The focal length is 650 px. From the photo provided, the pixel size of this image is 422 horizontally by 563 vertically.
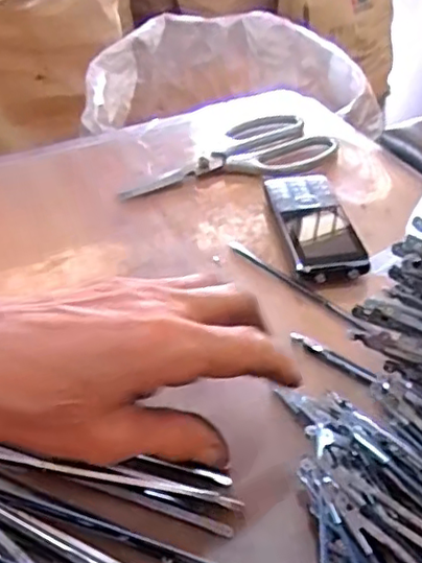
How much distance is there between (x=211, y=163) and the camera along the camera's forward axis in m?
0.568

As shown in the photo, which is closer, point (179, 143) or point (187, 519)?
point (187, 519)

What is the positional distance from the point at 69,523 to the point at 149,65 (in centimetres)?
74.2

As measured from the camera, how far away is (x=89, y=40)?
901 millimetres

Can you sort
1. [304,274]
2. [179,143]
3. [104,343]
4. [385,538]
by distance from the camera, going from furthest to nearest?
[179,143] > [304,274] > [385,538] > [104,343]

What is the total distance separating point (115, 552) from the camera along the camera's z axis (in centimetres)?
29.5

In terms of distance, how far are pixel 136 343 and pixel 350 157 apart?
0.395 metres

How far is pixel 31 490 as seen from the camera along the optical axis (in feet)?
1.060

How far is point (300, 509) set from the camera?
0.308m

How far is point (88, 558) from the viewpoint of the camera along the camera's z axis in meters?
0.293

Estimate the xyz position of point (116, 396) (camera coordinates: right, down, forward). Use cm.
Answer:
(-3.5, 4.3, 24.1)

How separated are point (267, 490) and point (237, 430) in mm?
44

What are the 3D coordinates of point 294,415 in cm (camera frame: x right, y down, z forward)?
(4.7, 7.5, 35.9)

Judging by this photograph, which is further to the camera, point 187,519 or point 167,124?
point 167,124

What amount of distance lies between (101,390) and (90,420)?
0.043 ft

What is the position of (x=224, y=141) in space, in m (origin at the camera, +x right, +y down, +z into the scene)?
(0.013, -0.127, 0.611)

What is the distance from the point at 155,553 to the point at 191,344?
0.365 ft

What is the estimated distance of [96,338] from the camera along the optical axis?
0.783 feet

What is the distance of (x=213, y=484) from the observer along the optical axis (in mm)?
323

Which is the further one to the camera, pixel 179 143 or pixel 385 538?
pixel 179 143

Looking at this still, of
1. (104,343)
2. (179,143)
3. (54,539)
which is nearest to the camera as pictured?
(104,343)

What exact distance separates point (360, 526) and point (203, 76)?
2.727 feet

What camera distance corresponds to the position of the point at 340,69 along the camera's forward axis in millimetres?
789
